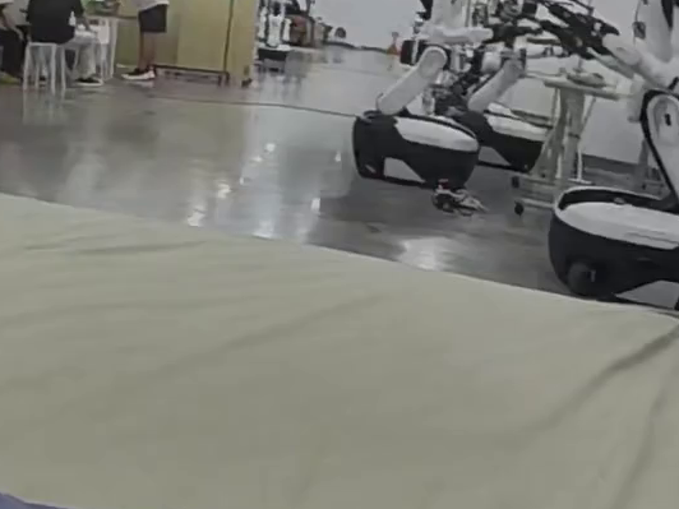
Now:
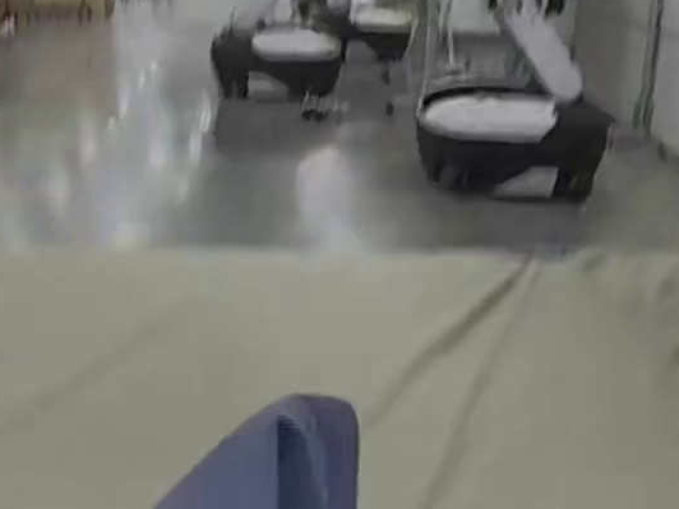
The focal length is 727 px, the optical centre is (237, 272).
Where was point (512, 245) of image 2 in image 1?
hidden
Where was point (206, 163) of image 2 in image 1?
[337, 231]
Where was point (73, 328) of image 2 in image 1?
[262, 294]
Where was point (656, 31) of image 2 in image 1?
out of view
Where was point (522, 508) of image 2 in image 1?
out of view
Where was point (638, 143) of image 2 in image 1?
out of view
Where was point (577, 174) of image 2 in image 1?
out of view
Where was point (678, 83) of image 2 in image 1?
out of view
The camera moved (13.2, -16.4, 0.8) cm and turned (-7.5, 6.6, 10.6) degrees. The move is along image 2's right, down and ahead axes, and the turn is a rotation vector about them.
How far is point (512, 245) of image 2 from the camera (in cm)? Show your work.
In image 1: hidden, so can't triangulate
Estimated depth ≈ 226.4 cm
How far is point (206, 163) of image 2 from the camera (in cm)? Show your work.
In image 1: (337, 231)
Lens distortion: small
With the camera's turn undone = (337, 231) rotated by (7.5, -6.6, -10.6) degrees = (236, 125)
Parallax in y = 125 − 163 = -38 px
Pixels from centre = 125 − 272 = -147 px
Depth = (focal length × move down − pixels from centre × move ahead) ÷ parallax = (727 × (-16.4) − (-147) × 0.8) ÷ (-38) = (-11922.8 − (-117.6)) ÷ (-38) = -11805.2 ÷ (-38) = 310.7 cm
